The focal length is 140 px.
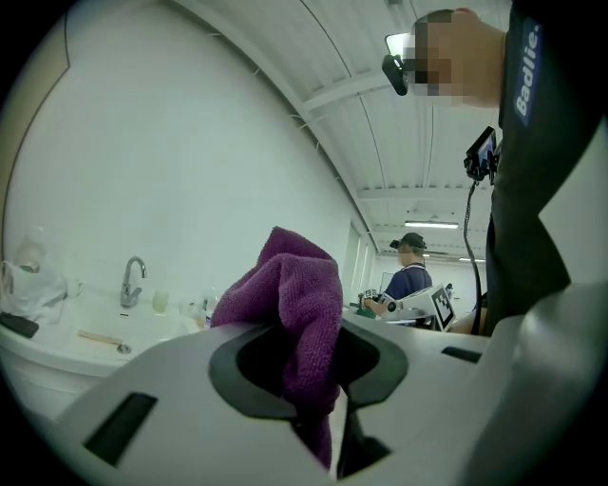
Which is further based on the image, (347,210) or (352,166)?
(347,210)

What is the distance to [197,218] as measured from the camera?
72.9cm

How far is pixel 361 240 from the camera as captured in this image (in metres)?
3.97

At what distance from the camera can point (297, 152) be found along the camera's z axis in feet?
4.66

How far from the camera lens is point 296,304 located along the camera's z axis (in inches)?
3.07

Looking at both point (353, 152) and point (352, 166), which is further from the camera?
point (352, 166)

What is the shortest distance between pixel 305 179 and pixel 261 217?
2.532ft

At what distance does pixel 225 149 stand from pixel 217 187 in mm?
285

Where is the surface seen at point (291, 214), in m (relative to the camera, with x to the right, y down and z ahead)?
(-0.129, -0.280, 1.411)

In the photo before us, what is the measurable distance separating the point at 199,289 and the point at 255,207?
703 mm

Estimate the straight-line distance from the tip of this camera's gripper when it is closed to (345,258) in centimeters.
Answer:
291.9

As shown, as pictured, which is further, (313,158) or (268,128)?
(313,158)

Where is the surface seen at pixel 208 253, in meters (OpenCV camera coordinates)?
(-0.596, 0.075, 0.797)

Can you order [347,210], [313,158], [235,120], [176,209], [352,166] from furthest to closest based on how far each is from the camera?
[347,210] → [352,166] → [313,158] → [235,120] → [176,209]

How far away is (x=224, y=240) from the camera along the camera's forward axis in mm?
883

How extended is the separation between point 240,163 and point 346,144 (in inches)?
59.95

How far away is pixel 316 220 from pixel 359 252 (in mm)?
2623

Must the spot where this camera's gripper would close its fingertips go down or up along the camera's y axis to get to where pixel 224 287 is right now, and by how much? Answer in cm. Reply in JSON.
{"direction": "down", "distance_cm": 25.8}

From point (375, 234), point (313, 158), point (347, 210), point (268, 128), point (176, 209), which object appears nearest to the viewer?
point (176, 209)

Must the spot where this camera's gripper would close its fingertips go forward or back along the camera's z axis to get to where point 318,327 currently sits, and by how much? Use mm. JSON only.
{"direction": "back", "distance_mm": 37}

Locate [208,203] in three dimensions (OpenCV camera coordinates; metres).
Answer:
(-0.591, -0.238, 0.777)

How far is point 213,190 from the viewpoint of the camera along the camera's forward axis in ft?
2.60

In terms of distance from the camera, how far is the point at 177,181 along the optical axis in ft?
1.99

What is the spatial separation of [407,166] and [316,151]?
137.8cm

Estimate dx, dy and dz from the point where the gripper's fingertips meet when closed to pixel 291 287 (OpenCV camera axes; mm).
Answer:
(-15, -27, -29)

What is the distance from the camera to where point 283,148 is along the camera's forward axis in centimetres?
124.7

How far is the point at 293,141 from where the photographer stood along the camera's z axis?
1.34 metres
